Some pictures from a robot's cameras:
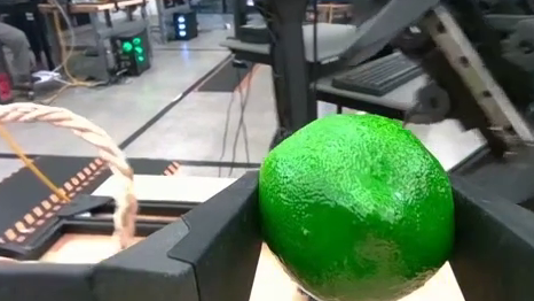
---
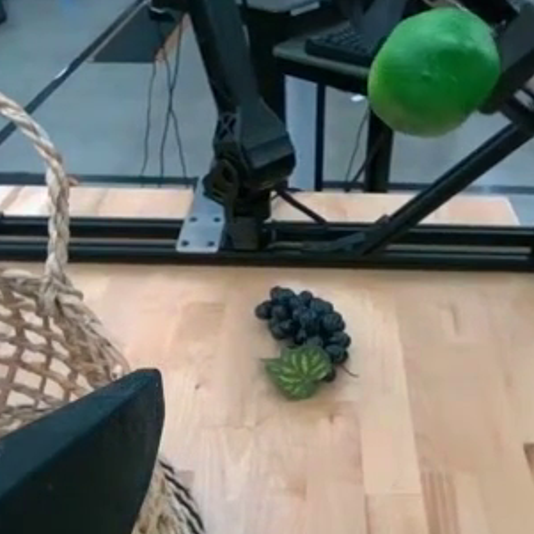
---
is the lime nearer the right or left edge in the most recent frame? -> right
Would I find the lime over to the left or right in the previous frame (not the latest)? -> right
